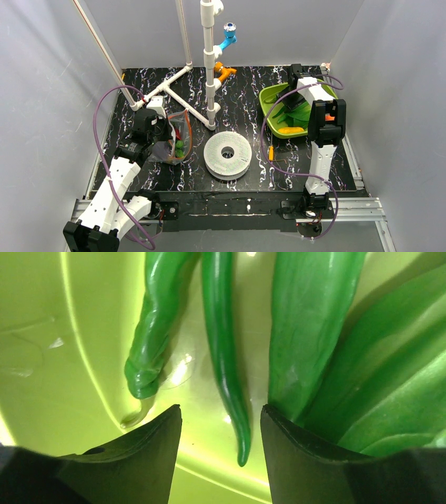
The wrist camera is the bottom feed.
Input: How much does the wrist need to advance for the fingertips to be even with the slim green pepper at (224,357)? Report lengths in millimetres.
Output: 12 mm
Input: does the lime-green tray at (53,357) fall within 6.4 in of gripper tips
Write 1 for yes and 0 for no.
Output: 1
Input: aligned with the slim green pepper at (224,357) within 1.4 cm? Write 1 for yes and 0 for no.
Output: 0
